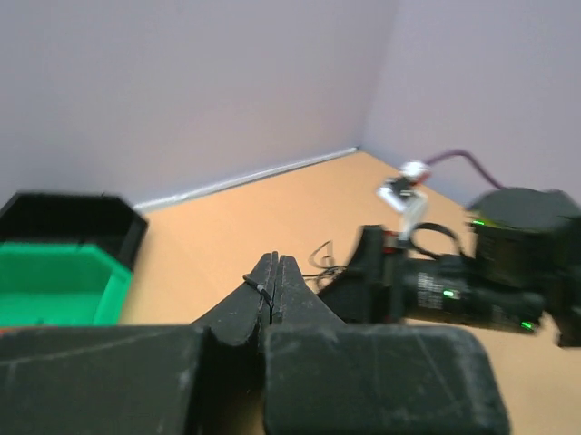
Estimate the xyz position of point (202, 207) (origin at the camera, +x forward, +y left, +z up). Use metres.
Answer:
(0.670, 0.170, 0.028)

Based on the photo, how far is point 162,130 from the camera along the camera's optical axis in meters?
0.61

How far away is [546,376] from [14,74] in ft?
2.60

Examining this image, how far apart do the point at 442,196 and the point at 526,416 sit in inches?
20.61

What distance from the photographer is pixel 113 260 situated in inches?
17.98

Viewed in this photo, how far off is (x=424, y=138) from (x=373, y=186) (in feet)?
0.63

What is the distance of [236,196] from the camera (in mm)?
718

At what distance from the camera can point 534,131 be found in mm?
696

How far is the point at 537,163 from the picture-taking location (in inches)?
27.81

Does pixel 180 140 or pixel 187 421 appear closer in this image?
pixel 187 421

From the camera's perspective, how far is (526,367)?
481 mm

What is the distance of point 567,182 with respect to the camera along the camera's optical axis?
2.227 feet

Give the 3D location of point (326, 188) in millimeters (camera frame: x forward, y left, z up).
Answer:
(797, -74, 78)

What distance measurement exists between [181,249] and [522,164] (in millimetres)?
694

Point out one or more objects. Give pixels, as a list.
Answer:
- black wire (259,288)

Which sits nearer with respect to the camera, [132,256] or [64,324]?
[64,324]

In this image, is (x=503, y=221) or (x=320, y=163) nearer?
(x=503, y=221)

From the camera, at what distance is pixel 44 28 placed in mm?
433
